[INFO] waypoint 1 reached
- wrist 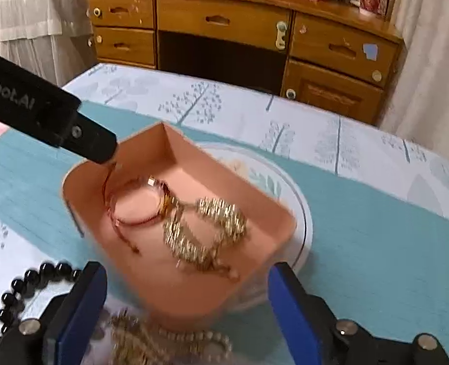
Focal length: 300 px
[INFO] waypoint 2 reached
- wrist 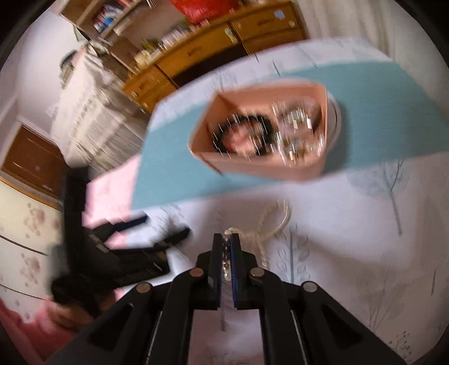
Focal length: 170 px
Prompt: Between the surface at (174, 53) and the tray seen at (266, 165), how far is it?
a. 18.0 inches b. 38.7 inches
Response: b

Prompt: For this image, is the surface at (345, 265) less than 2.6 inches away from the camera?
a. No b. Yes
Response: a

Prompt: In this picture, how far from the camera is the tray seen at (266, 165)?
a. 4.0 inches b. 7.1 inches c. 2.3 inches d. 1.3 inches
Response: b

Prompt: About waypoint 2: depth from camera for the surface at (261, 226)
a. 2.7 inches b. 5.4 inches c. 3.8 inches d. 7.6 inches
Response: d

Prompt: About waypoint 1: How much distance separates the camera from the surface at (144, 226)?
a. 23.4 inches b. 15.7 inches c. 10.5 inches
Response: c

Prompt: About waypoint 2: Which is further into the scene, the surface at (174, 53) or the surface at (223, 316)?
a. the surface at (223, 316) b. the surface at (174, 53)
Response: b

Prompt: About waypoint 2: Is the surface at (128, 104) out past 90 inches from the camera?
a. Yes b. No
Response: b

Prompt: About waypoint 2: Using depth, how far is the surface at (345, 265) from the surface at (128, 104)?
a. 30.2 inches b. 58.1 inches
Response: b

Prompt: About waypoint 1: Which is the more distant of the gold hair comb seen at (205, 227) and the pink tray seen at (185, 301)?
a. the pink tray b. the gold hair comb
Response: b

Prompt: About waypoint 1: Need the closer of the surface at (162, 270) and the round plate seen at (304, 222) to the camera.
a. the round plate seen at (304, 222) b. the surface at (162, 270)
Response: b

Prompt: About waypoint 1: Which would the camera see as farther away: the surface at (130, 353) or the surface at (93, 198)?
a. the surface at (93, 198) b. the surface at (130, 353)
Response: a

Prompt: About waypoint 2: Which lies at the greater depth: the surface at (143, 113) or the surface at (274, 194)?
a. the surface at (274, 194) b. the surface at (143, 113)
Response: b

